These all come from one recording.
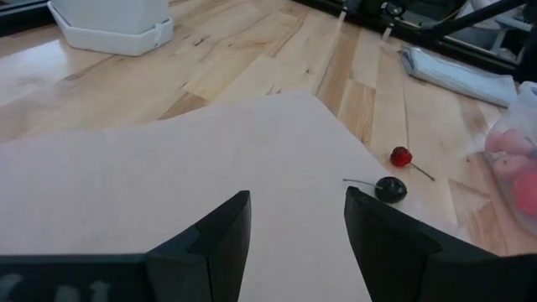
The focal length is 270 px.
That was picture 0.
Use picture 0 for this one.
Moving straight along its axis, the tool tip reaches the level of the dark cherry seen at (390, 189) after 0.11 meters.
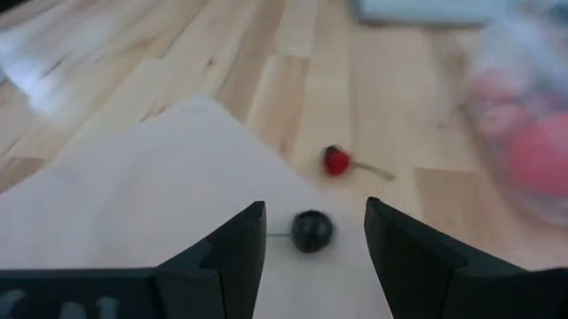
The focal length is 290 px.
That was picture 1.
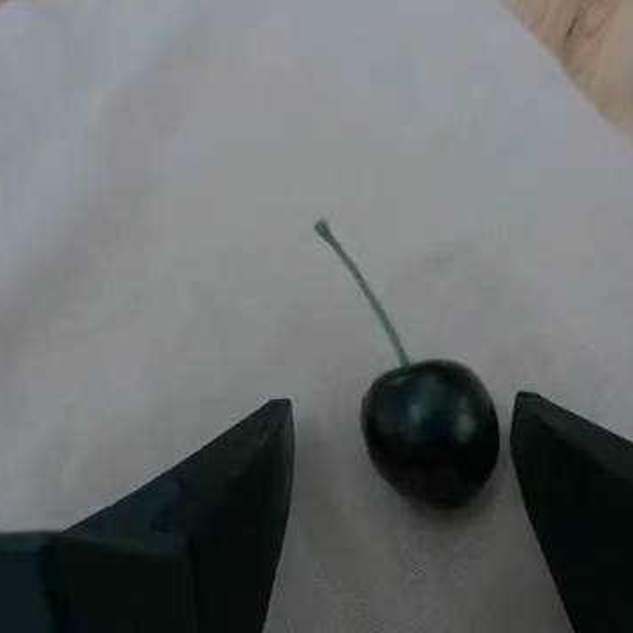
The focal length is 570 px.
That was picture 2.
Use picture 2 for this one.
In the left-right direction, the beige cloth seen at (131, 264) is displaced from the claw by 0.06 meters to the left.
